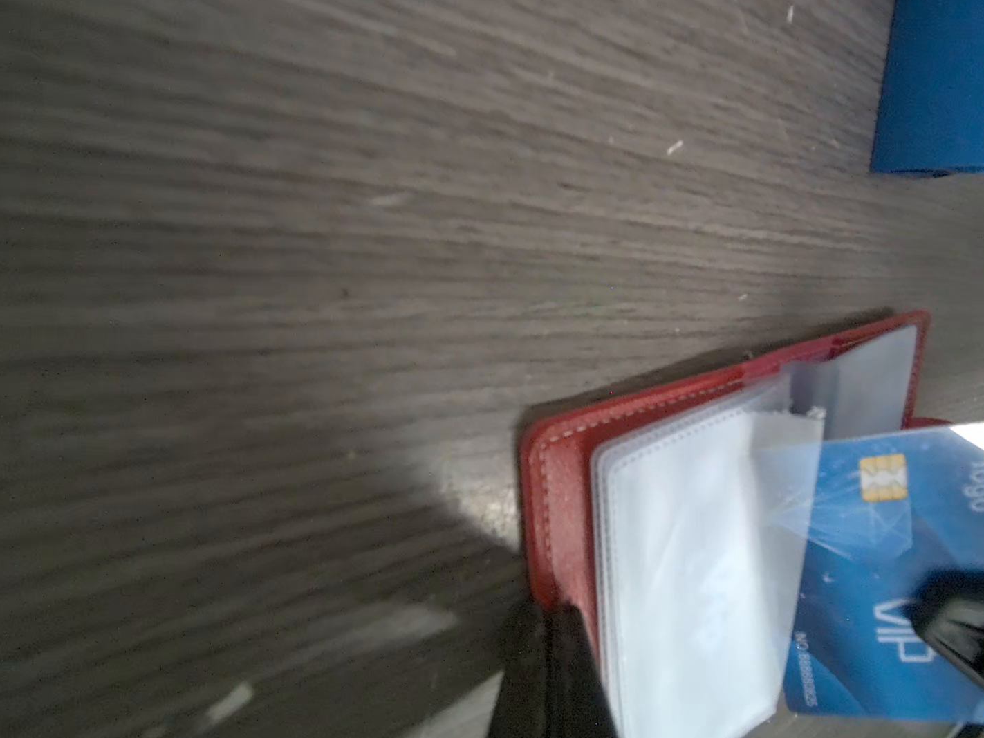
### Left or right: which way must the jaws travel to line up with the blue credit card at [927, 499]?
Right

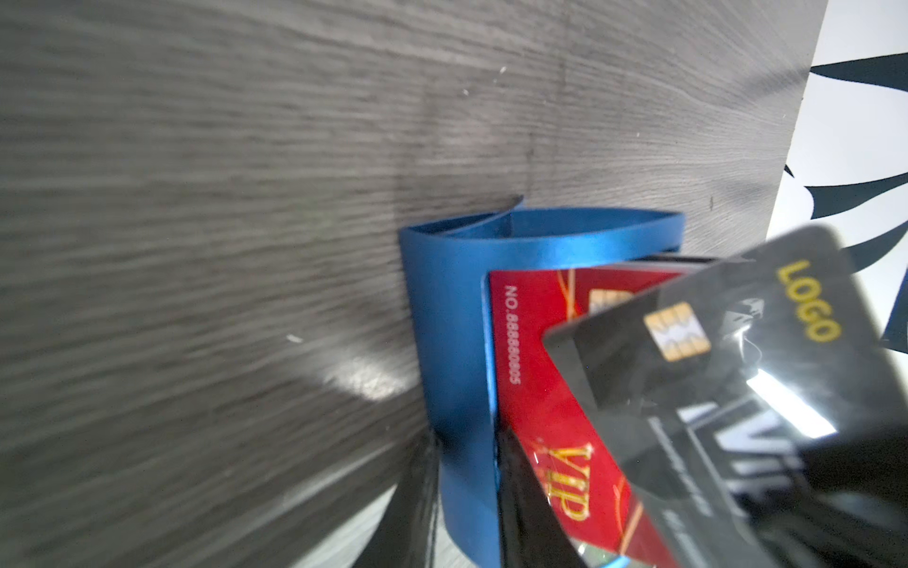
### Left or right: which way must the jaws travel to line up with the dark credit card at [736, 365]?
Right

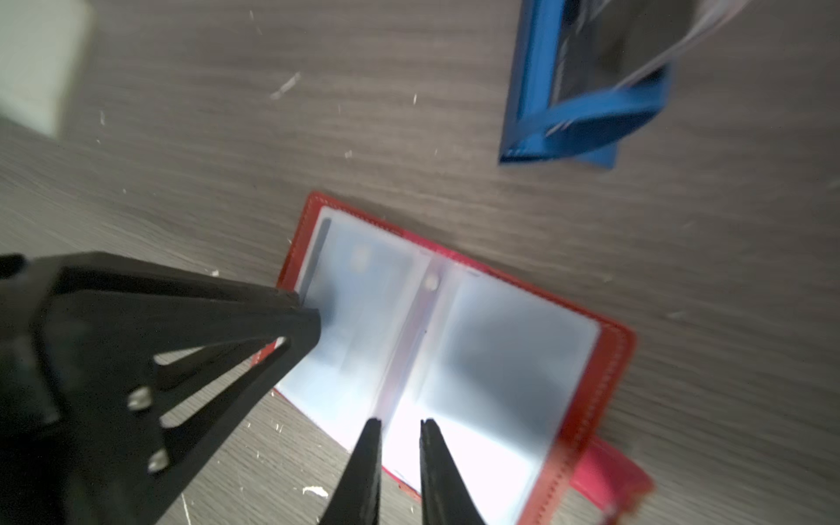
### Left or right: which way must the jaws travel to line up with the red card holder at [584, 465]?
Right

